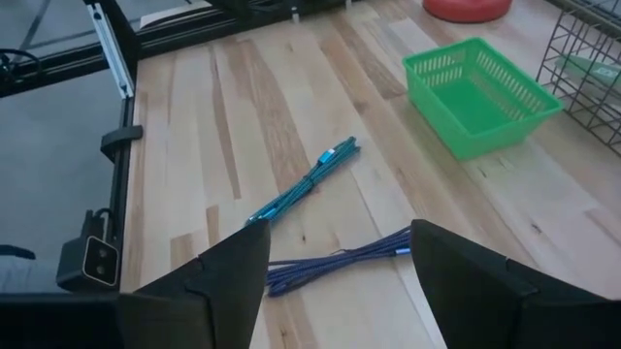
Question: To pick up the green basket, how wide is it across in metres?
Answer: about 0.117 meters

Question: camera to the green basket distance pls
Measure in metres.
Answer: about 0.416 meters

